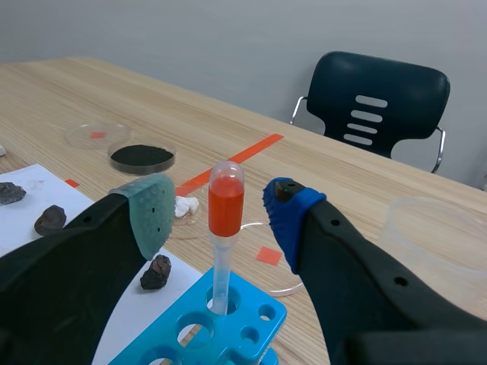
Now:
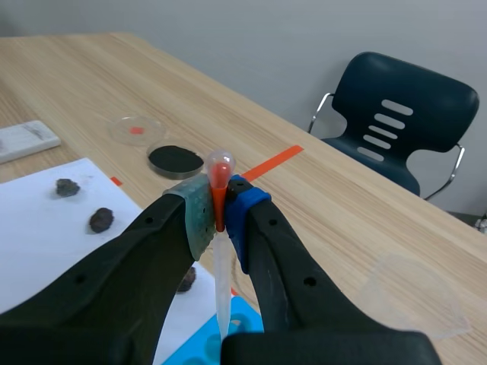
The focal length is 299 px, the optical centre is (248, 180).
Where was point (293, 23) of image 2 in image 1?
[256, 35]
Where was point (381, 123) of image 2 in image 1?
[359, 119]
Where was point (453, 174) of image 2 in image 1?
[439, 158]
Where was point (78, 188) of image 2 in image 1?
[24, 192]
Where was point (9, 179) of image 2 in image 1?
out of view
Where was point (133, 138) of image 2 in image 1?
[93, 142]
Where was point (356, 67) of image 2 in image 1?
[324, 68]
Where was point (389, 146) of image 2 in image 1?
[370, 142]
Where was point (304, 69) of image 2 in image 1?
[274, 78]
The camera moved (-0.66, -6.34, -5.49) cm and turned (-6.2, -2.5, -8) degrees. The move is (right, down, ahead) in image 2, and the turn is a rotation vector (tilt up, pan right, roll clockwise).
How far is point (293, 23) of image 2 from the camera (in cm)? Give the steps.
Same point in image 1: (256, 35)
Lens distortion: small
Without the rotation = (256, 35) rotated by (6.2, 2.5, 8) degrees = (294, -4)
Shift in y = -4 − 23 = -27 px
Pixels from centre = -4 − 180 = -184 px
Depth = (focal length × move down − pixels from centre × move ahead) ÷ shift = (299 × (-6.34) − (-184) × (-5.49)) ÷ (-27) = (-1895.66 − 1010.16) ÷ (-27) = -2905.82 ÷ (-27) = 107.6 cm
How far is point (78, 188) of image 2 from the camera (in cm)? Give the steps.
Same point in image 1: (24, 192)
Lens distortion: small
Without the rotation = (24, 192) rotated by (6.2, 2.5, 8) degrees = (45, 130)
Shift in y = 130 − 188 = -58 px
Pixels from centre = 130 − 180 = -50 px
Depth = (focal length × move down − pixels from centre × move ahead) ÷ shift = (299 × (-6.34) − (-50) × (-5.49)) ÷ (-58) = (-1895.66 − 274.5) ÷ (-58) = -2170.16 ÷ (-58) = 37.4 cm
